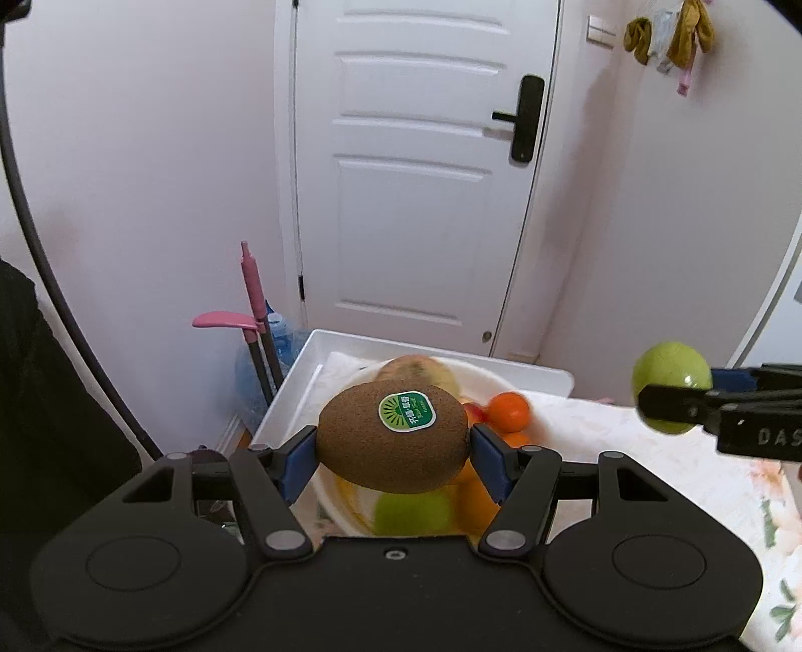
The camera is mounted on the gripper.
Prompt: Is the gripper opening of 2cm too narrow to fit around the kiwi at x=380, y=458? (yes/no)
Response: Yes

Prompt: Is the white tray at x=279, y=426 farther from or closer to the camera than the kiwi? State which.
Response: Farther

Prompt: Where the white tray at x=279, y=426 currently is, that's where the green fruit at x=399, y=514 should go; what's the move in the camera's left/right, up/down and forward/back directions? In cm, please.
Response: Left: 10.2cm, then up: 4.0cm, then forward: 8.2cm

